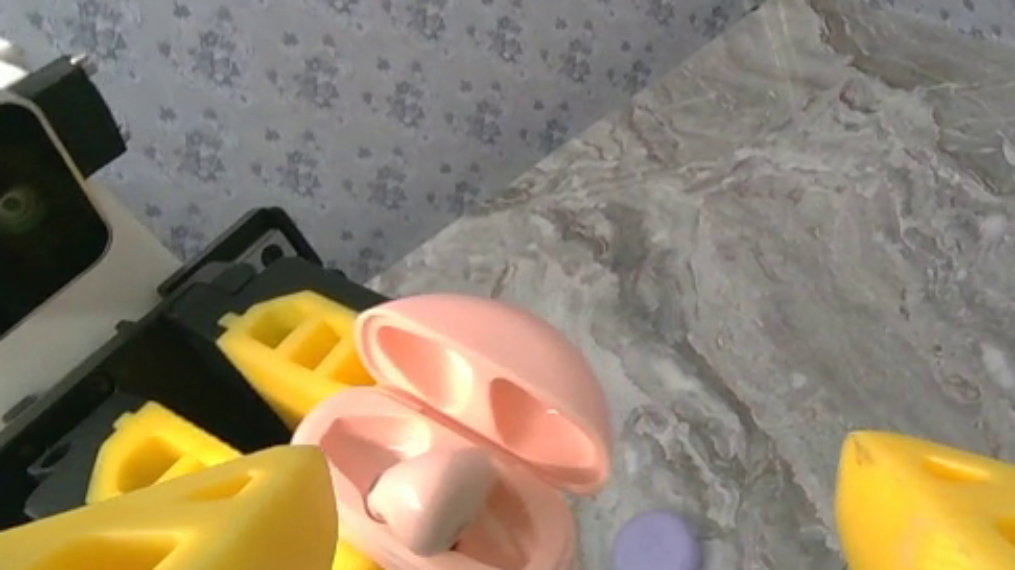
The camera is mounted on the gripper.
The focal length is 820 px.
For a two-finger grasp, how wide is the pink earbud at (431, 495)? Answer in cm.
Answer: 1.5 cm
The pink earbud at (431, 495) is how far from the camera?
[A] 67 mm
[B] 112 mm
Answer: B
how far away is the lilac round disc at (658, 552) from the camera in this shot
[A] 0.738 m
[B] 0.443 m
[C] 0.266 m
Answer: B
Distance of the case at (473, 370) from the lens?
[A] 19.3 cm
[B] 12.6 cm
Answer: B
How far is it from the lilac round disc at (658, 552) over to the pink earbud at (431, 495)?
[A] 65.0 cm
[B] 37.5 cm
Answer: B
